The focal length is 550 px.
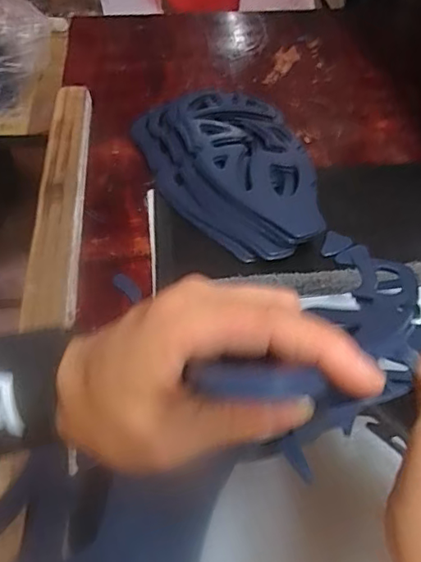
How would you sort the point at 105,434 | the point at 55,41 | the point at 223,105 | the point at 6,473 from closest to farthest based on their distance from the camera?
the point at 105,434 → the point at 6,473 → the point at 223,105 → the point at 55,41

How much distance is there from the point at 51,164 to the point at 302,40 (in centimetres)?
42.2

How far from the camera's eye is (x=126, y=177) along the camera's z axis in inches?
21.89

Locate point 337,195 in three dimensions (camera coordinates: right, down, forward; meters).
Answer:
(0.125, -0.084, 0.536)

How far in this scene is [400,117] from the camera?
62.3 centimetres

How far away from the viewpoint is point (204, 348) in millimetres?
190

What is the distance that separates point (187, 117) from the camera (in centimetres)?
57.0

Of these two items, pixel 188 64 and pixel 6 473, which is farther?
pixel 188 64

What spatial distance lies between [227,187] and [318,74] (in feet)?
0.958

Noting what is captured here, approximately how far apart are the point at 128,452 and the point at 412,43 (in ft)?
2.497

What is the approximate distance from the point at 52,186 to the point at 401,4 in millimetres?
659

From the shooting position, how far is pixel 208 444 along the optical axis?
0.660ft

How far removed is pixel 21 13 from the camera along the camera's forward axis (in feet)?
3.226

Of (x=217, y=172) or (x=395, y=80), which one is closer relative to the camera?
(x=217, y=172)

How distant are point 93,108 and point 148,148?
0.363 ft

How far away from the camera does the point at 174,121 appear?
0.573 metres

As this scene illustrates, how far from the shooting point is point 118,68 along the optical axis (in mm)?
689

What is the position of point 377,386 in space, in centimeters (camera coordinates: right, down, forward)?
(5.4, 3.4, 18.1)

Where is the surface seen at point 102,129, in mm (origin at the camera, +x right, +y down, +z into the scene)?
(-118, -168, 603)

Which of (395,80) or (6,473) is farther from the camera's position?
(395,80)

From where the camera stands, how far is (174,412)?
197mm

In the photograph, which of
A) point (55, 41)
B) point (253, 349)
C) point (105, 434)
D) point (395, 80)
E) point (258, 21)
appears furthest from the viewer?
point (55, 41)

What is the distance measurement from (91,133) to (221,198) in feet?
0.634
